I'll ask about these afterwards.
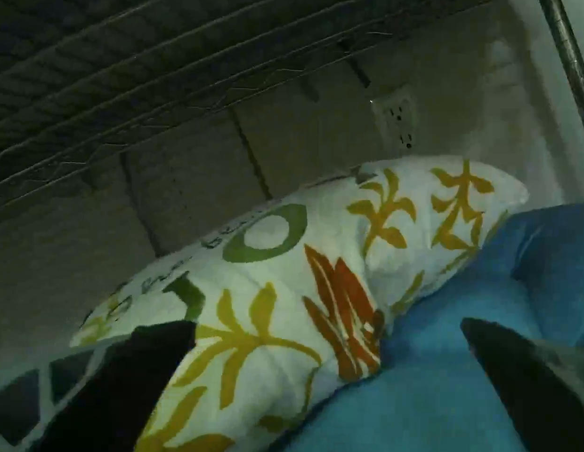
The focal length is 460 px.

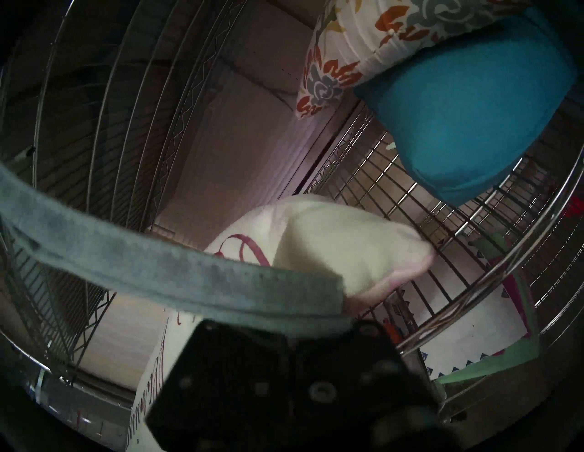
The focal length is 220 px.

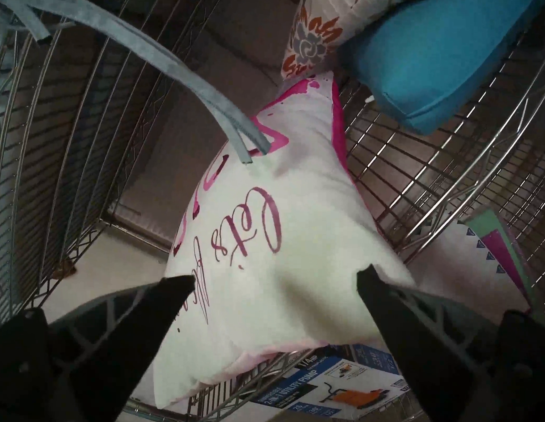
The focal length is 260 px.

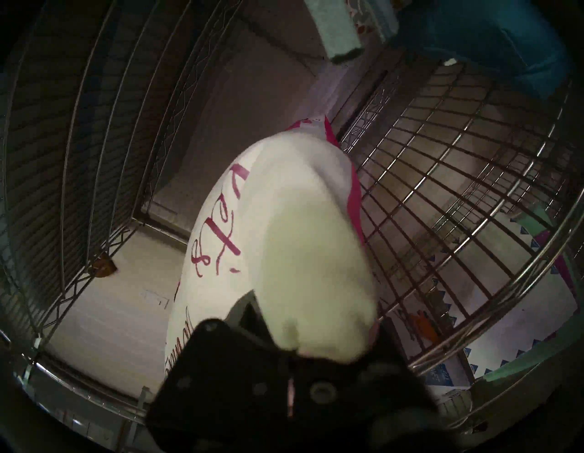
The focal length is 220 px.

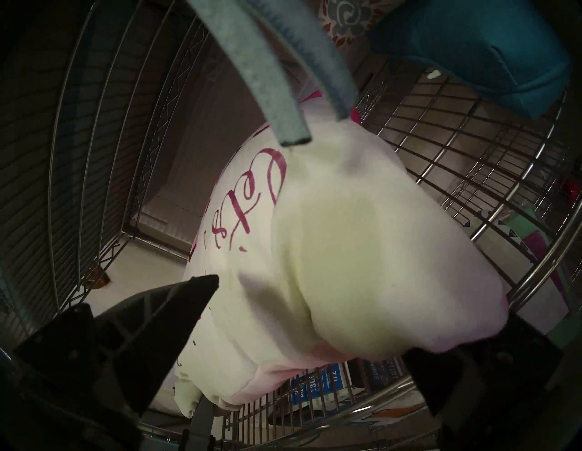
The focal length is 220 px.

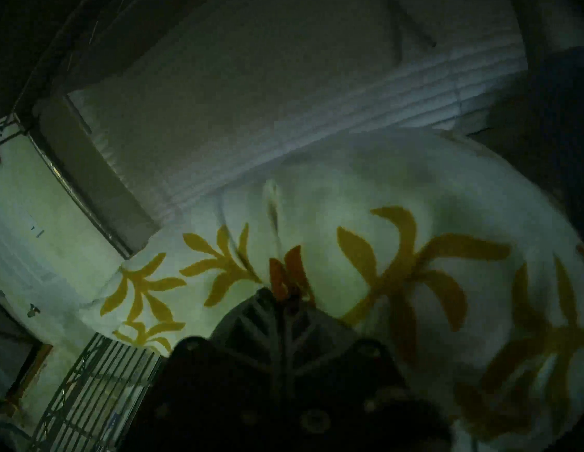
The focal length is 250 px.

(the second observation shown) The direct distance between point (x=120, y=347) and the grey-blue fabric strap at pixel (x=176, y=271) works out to 1717 millimeters.
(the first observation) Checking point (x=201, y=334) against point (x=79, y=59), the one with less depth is point (x=201, y=334).
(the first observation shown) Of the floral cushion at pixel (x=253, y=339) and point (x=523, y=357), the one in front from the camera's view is point (x=523, y=357).
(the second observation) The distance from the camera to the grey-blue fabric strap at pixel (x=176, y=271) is 74 millimeters.
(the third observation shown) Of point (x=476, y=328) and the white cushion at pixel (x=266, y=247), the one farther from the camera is the white cushion at pixel (x=266, y=247).
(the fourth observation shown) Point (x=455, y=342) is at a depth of 136 millimeters.
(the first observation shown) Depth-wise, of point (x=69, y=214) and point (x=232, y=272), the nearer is point (x=232, y=272).
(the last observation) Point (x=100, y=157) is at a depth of 499 millimeters.
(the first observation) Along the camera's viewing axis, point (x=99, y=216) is 736 millimeters out.
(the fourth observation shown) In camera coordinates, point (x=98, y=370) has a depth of 1302 millimeters.
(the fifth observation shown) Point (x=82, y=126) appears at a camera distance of 218 millimeters.
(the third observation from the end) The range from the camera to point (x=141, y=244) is 709 millimeters.
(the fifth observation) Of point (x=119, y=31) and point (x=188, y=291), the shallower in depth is point (x=188, y=291).
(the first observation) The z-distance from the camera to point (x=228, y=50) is 413 millimeters.
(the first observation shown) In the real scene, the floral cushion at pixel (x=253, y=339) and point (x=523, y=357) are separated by 137 millimeters, point to point.
